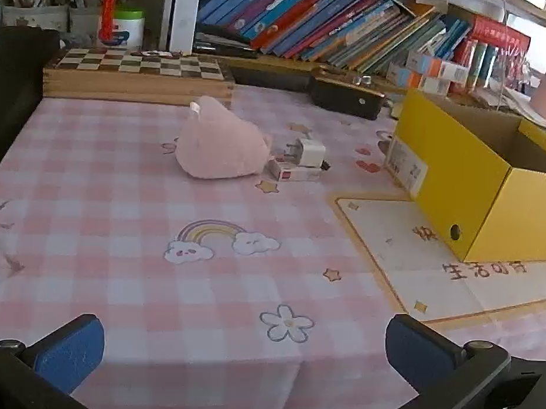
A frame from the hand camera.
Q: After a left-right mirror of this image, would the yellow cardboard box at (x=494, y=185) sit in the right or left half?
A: left
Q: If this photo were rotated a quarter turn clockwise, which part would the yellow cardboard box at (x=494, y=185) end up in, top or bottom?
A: bottom
